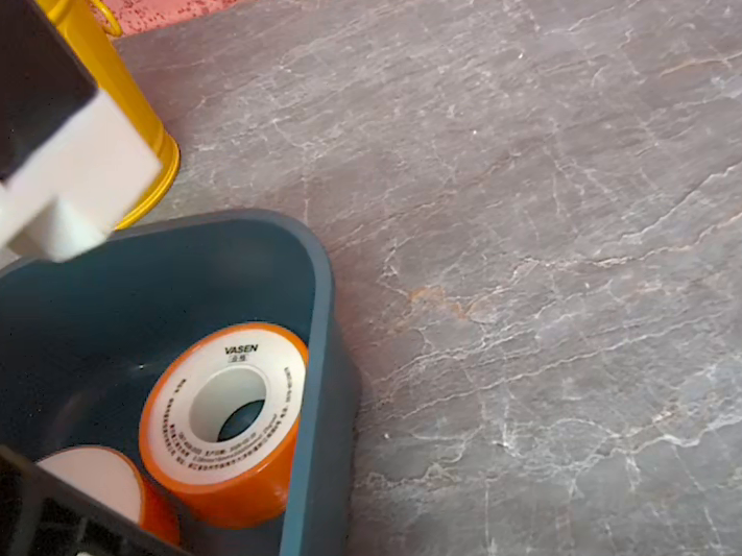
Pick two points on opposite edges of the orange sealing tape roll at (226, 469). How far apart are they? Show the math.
Actual size ≈ 7.2 cm
Edges: (205, 519), (236, 325)
Apparent size = √((236 - 205)² + (519 - 325)²) = 196 px
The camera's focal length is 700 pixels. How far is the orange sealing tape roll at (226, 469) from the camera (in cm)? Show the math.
Depth = focal length × actual size / apparent size = 700 × 7.2 / 196 = 25.7 cm
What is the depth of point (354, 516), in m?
0.26
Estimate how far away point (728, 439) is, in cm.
24.2
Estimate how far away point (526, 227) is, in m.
0.32
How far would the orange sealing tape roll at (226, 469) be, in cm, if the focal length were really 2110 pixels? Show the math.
Depth = focal length × actual size / apparent size = 2110 × 7.2 / 196 = 77.5 cm
